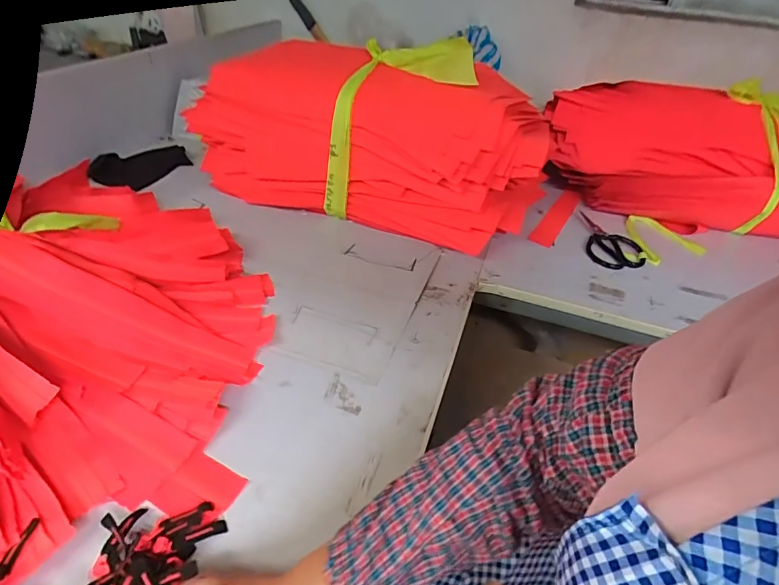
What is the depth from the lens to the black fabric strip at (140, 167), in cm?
99.7
